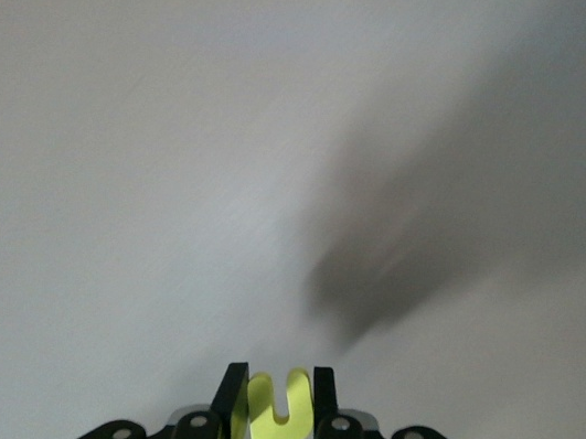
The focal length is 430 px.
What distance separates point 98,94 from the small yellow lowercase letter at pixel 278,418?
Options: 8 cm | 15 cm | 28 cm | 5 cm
15 cm
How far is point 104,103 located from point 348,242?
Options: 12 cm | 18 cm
12 cm
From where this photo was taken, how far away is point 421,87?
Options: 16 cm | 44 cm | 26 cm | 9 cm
16 cm
